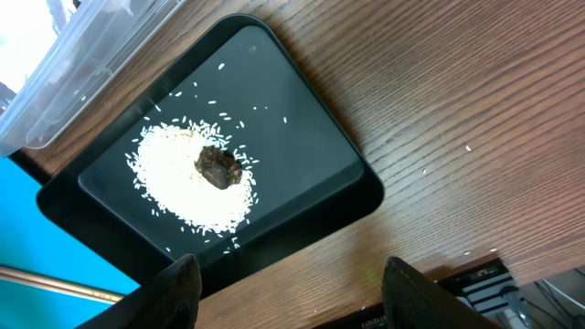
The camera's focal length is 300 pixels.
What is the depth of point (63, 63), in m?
0.150
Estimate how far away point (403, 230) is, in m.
0.310
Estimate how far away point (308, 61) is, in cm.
23.3
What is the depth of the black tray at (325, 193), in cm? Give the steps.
Actual span ≈ 19.8 cm
Edges: (136, 99), (284, 256)
Span in pixels = √((284 − 136)² + (256 − 99)²) = 216 px
Distance from the camera = focal length × actual span / span in pixels = 300 × 19.8 / 216 = 27.5 cm
